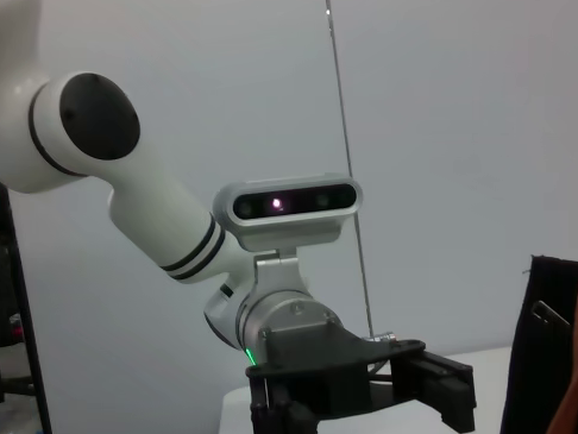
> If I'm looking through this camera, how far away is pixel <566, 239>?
Roughly 85.8 cm.
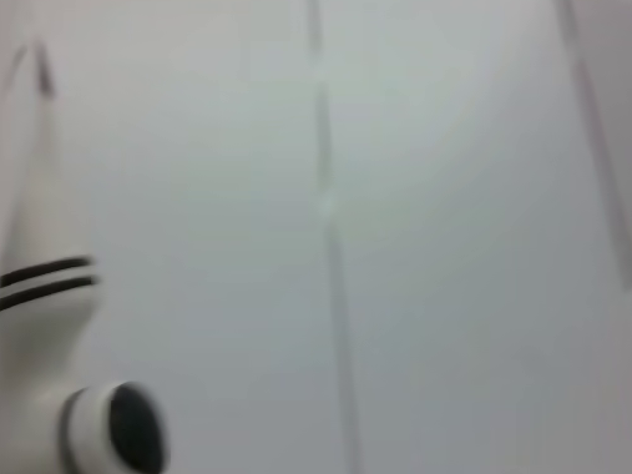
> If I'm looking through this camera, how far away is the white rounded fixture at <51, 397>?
Roughly 46.8 cm.
